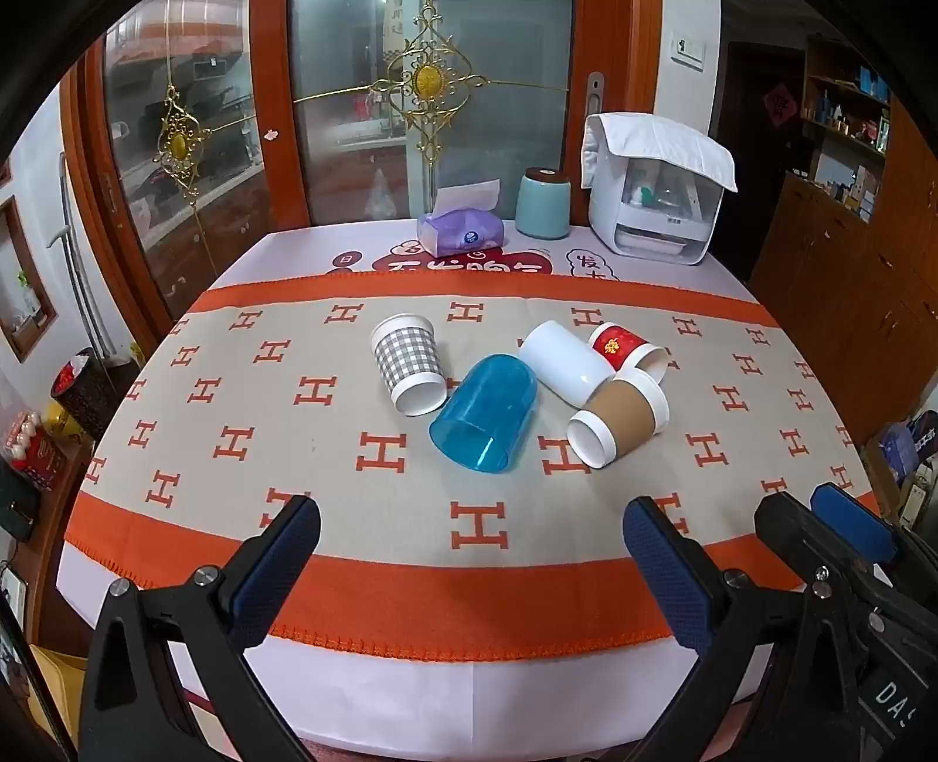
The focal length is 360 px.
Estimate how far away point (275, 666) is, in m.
0.191
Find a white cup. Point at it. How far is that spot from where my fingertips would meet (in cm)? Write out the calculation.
Where the fingertips would meet: at (466, 491), depth ≈ 13.1 cm
White cup: at (564, 363), depth ≈ 35.3 cm
Ahead = object depth − fingertip depth = 35.3 − 13.1 = 22.2 cm
Right of the fingertips ≈ 9.9 cm
Down from the fingertips ≈ -6.9 cm
Straight-line distance = √(ahead² + right² + down²) = √(22.2² + 9.9² + (-6.9)²) = 25.3 cm
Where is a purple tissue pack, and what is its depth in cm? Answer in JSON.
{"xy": [461, 231], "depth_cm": 57.8}
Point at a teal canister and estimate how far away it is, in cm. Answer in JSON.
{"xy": [542, 213], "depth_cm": 62.5}
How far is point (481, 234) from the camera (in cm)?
59.2
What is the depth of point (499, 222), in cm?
59.6
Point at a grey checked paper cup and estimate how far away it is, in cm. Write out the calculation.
Position in the image: (402, 340)
Edges: (397, 314), (419, 414)
Span in the image = √((419 − 397)² + (414 − 314)²) = 102 px
True span ≈ 10.4 cm
Depth = focal length × true span / span in the image = 360 × 10.4 / 102 = 36.7 cm
